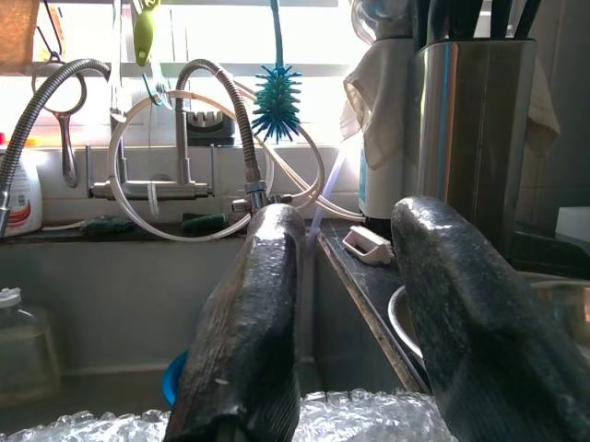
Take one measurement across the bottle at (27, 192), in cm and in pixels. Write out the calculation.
Actual size ≈ 12.2 cm
Opposite edges: (22, 233), (32, 156)
Size in pixels = √((32 - 22)² + (233 - 156)²) = 78 px
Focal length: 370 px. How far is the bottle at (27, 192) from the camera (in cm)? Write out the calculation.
Distance from the camera = focal length · actual size / size in pixels = 370 · 12.2 / 78 = 57.9 cm
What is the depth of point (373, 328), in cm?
28.2
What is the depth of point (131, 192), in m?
0.552
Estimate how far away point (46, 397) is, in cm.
53.3
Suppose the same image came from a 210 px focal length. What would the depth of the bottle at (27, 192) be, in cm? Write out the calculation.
Distance from the camera = focal length · actual size / size in pixels = 210 · 12.2 / 78 = 32.8 cm
